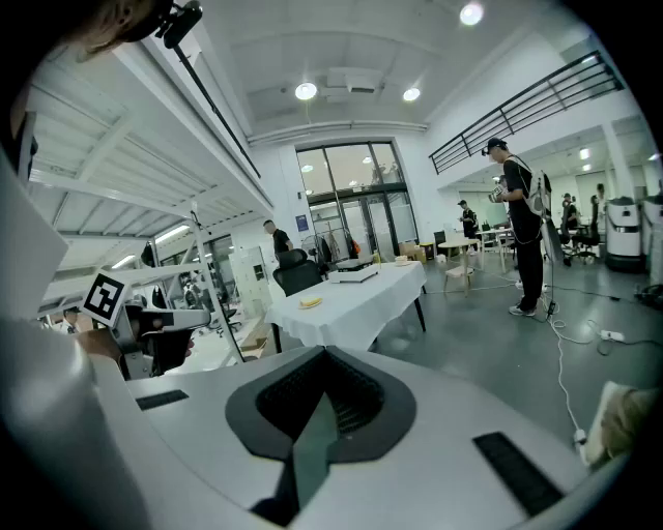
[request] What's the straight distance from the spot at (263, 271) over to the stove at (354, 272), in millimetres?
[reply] 3305 mm
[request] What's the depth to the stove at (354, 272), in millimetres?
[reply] 1087 mm
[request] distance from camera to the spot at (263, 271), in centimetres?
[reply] 384.0 cm
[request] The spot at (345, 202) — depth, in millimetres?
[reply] 4729 mm
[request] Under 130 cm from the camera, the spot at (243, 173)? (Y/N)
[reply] N
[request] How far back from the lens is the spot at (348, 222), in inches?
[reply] 188.7 in
